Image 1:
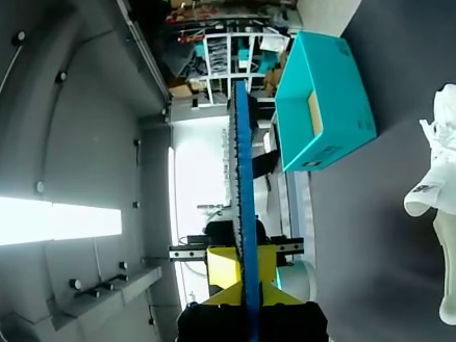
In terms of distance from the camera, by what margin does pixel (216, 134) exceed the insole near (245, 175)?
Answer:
The extra depth of pixel (216, 134) over the insole near (245, 175) is 473 cm.
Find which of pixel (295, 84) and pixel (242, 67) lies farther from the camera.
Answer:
Of pixel (295, 84) and pixel (242, 67), the one with the larger depth is pixel (242, 67).
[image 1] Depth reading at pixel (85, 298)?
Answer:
From the look of it, pixel (85, 298) is 216 cm from the camera.
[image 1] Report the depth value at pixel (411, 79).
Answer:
The estimated depth of pixel (411, 79) from the camera is 27 cm.
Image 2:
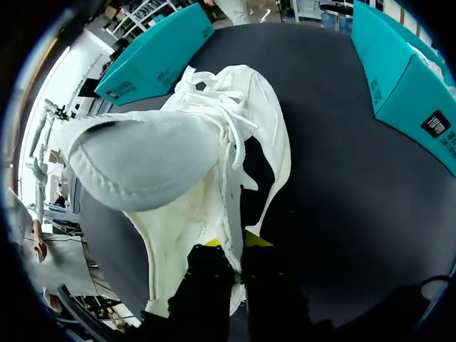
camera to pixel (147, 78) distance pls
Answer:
The distance from the camera to pixel (147, 78) is 23 cm.
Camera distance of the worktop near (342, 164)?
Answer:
From where the picture was taken, the worktop near (342, 164) is about 16 cm away.
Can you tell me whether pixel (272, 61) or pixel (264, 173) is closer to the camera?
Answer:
Between pixel (272, 61) and pixel (264, 173), the one more in the foreground is pixel (264, 173).
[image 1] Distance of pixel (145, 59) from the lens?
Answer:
Pixel (145, 59) is at a depth of 370 cm.
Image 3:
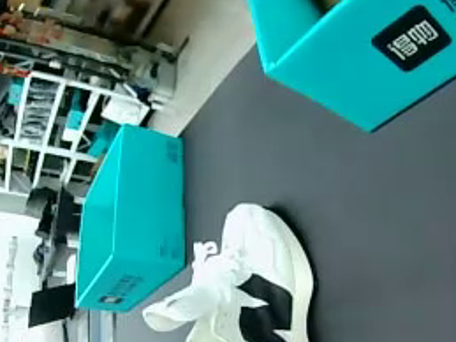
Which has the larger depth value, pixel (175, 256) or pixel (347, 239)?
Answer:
Between pixel (347, 239) and pixel (175, 256), the one that lies farther from the camera is pixel (175, 256).
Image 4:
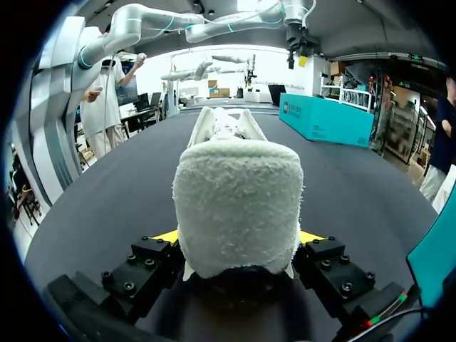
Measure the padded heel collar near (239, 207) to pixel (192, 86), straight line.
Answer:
distance from the padded heel collar near (239, 207) to pixel (192, 86) is roughly 463 cm
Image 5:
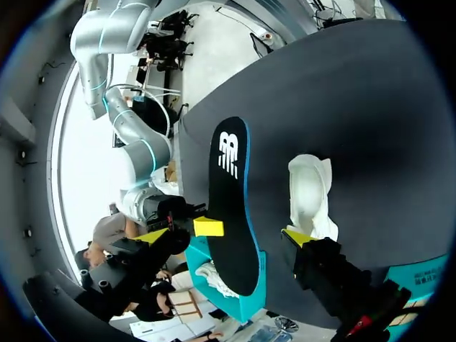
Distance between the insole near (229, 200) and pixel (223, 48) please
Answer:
The vector from the insole near (229, 200) to pixel (223, 48) has a length of 231 cm.
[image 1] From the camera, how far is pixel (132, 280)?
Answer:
Pixel (132, 280) appears at a camera distance of 335 cm.
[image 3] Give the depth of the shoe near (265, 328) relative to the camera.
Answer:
In camera coordinates, the shoe near (265, 328) has a depth of 34 cm.
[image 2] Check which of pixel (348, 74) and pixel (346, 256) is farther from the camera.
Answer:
Depth comparison of pixel (348, 74) and pixel (346, 256): the farther is pixel (348, 74).
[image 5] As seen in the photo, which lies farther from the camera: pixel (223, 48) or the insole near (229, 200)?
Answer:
Seen from the camera, of pixel (223, 48) and the insole near (229, 200) the further one is pixel (223, 48).
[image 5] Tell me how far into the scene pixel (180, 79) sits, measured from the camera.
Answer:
Along the camera's viewing axis, pixel (180, 79) is 270 cm out.
